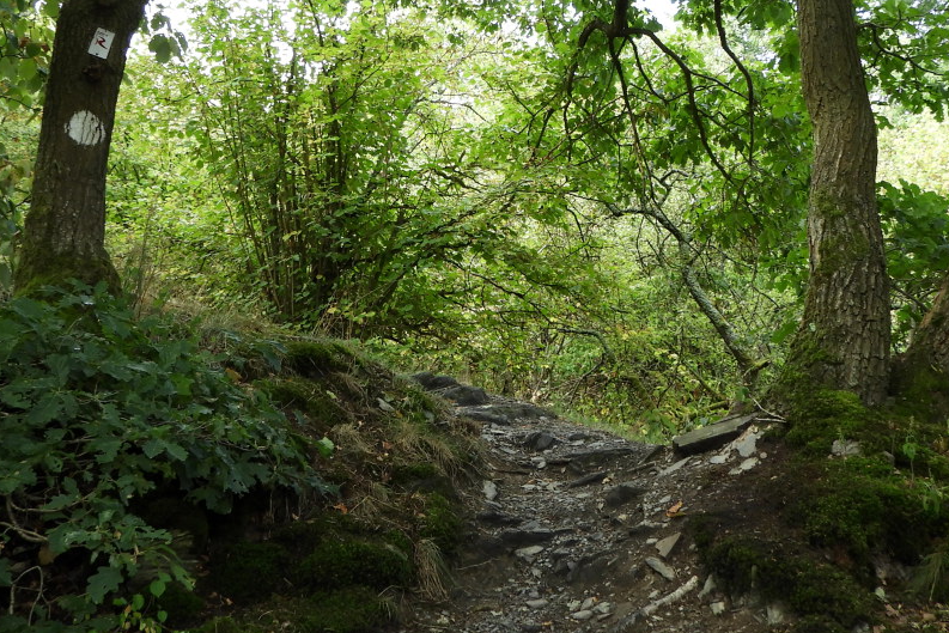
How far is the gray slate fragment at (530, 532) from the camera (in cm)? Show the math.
Edges: (496, 539), (556, 529)
Physical size ≈ 35.6 cm
Apparent size = √((556 − 496)² + (539 − 529)²) = 61 px
Focal length ≈ 850 px
Distance from the camera = focal length × physical size / apparent size = 850 × 35.6 / 61 = 496.1 cm
